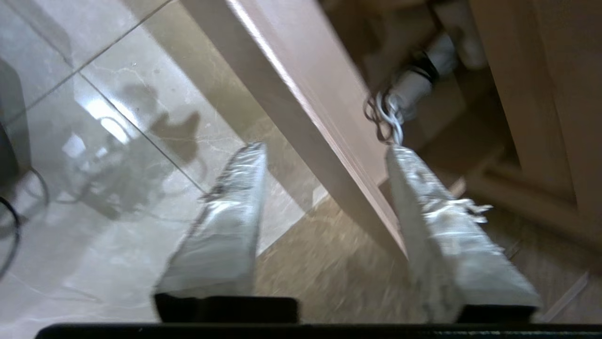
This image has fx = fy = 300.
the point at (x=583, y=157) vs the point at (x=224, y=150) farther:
point at (x=224, y=150)
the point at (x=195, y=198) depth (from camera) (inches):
27
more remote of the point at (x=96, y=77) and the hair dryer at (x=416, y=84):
point at (x=96, y=77)
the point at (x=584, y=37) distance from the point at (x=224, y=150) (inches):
24
